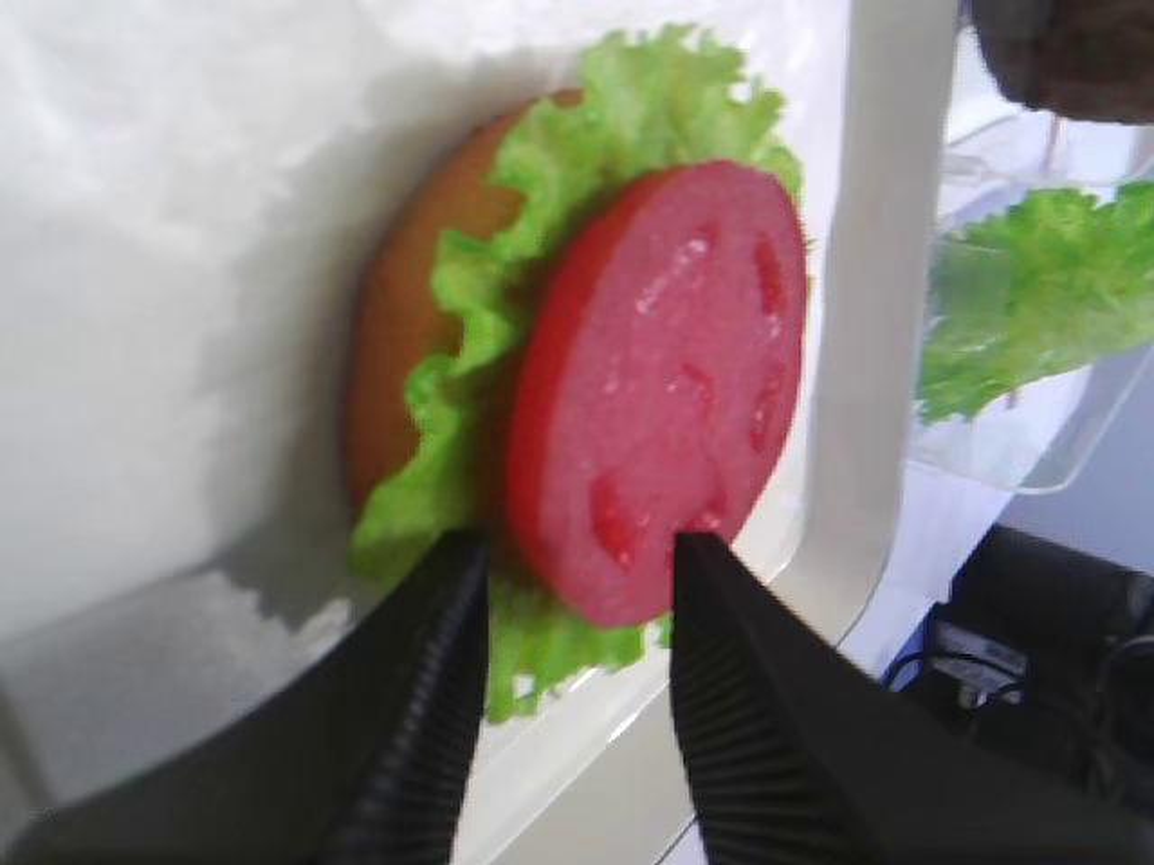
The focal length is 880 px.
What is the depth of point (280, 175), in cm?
11.2
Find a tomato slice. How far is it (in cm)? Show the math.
Position in the image: (659, 388)
Endpoints: (582, 613), (735, 166)
Span in the image = √((735 − 582)² + (613 − 166)²) = 472 px
Real span ≈ 7.3 cm
Distance from the camera = focal length × real span ÷ span in the image = 880 × 7.3 ÷ 472 = 13.6 cm
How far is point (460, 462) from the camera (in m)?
0.119
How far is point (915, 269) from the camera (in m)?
0.240
